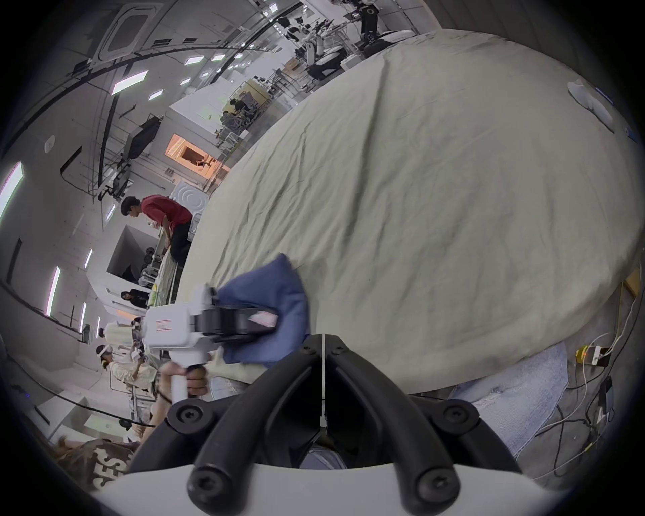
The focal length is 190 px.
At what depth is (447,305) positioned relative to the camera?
0.150 meters

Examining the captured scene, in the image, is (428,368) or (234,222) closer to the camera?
(428,368)

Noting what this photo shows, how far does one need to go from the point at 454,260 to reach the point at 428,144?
18.2 centimetres

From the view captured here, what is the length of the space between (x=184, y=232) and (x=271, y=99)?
635.4 cm

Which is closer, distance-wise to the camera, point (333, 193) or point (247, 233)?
point (333, 193)

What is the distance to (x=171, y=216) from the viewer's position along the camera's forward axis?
1572 millimetres

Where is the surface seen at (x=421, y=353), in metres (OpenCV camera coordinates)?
(0.092, 0.089, 0.148)

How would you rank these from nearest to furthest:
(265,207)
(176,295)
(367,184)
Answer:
(367,184) → (265,207) → (176,295)

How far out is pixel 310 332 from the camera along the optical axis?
0.236 meters

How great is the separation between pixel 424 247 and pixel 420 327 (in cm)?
8.2

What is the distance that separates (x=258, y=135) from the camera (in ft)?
12.103

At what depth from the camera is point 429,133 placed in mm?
224

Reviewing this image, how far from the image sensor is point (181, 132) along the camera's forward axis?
462.6 cm

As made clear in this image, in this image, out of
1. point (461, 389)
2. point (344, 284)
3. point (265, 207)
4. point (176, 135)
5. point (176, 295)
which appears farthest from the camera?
point (176, 135)

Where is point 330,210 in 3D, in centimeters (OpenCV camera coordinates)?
(1.3, -7.6, 29.5)

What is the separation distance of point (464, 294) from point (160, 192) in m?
8.866

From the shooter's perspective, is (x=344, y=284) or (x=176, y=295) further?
(x=176, y=295)

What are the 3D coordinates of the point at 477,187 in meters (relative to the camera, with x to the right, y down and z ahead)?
(0.176, -0.081, 0.160)

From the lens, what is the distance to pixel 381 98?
0.337 m

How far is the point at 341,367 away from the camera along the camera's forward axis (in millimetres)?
73

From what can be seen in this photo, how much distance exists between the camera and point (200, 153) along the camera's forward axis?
221.36 inches

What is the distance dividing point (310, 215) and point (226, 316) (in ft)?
0.686

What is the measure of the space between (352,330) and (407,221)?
14.0 cm
